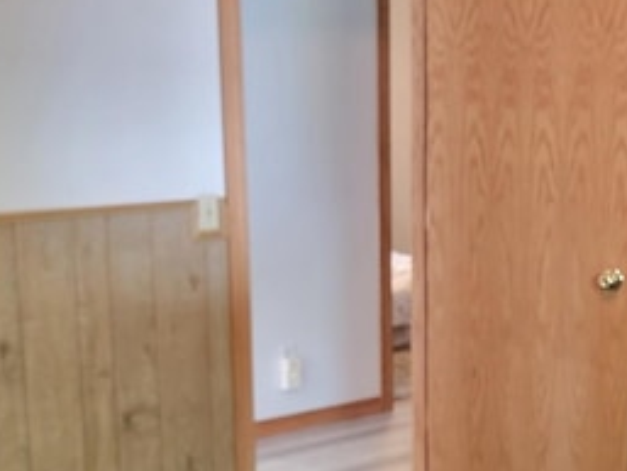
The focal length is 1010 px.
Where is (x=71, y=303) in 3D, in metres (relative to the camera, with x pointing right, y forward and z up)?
(-0.68, 2.88, -0.19)

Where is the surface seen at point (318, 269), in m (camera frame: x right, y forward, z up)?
(0.02, 4.70, -0.16)

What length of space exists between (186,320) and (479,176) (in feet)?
3.58

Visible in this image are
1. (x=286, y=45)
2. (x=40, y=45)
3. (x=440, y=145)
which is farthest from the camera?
(x=286, y=45)

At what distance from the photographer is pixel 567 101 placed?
3173mm

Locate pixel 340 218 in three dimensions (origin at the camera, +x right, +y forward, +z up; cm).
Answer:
(13, 475, 8)

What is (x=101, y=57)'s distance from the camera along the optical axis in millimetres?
2879

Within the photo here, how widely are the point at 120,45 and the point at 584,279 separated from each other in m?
1.59

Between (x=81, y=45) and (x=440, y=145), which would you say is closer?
(x=81, y=45)

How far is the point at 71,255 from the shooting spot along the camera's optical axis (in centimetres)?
287

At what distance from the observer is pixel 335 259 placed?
4738mm

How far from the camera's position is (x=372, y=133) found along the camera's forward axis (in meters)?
4.79

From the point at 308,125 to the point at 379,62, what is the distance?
49 centimetres

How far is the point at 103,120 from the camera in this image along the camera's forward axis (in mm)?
2903

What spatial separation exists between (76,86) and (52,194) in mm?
304

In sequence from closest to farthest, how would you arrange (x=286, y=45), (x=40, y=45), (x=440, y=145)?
(x=40, y=45) < (x=440, y=145) < (x=286, y=45)

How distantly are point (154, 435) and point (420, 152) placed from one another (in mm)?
1335

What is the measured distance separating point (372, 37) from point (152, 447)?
2438 mm

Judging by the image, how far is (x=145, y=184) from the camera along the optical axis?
2986 millimetres

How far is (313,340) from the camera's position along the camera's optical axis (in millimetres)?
4694

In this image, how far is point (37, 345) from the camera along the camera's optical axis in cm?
283

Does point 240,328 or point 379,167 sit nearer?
point 240,328

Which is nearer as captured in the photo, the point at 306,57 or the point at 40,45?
the point at 40,45
